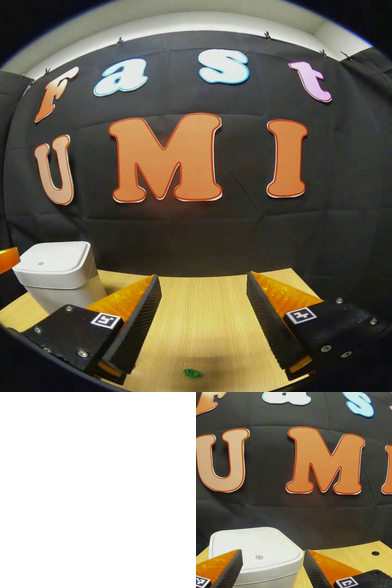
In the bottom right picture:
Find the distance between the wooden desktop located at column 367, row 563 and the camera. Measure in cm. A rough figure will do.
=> 54
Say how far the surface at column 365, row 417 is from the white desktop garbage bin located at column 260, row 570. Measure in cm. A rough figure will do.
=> 84
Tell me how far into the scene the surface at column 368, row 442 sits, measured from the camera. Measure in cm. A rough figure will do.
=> 56
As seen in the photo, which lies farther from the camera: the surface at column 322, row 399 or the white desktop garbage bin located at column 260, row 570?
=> surface at column 322, row 399
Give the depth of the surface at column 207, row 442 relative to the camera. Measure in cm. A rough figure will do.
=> 49
